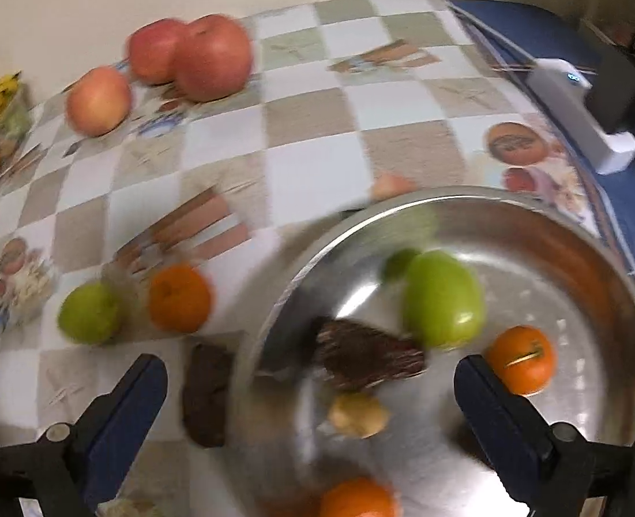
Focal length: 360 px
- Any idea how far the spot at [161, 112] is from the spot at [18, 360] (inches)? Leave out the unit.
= 10.1
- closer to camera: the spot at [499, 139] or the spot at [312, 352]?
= spot at [312, 352]
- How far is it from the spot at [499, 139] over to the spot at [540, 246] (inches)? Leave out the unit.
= 3.5
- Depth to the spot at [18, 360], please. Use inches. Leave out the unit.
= 7.9
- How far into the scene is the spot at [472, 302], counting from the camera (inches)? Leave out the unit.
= 6.1
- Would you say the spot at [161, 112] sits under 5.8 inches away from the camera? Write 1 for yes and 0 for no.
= 0
